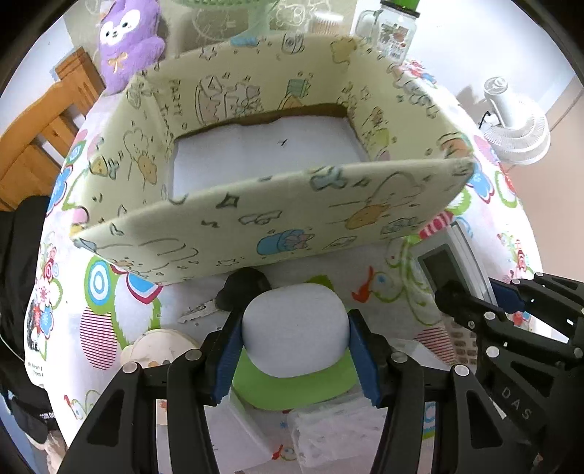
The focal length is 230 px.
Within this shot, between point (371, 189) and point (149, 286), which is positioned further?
point (149, 286)

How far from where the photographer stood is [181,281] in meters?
0.146

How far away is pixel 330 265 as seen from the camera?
0.166 m

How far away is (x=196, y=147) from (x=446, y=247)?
0.727 ft

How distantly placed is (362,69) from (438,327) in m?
0.232

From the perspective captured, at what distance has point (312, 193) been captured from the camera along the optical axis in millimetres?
73

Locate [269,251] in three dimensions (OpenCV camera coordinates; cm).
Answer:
(-1.3, -0.2, 11.9)

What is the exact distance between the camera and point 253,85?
0.150 metres

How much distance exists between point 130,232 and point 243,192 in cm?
4.6

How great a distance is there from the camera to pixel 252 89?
15.3 cm

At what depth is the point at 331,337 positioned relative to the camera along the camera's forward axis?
4.06 inches

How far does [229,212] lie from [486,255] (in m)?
0.257

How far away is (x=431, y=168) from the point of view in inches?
2.93

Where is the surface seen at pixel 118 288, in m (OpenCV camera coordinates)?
(-0.153, 0.030, 0.149)

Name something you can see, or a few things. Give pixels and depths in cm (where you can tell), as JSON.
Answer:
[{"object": "purple plush", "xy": [127, 39]}, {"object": "serrated knife", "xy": [199, 311], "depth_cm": 15.1}, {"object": "yellow cartoon-print box", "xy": [255, 226], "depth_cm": 8.6}, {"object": "round lid", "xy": [160, 346], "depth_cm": 13.4}, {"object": "white liner", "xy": [263, 153], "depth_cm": 18.5}]

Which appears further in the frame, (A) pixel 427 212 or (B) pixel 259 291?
(B) pixel 259 291

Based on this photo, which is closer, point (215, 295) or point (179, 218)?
point (179, 218)

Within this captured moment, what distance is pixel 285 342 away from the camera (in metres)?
0.101
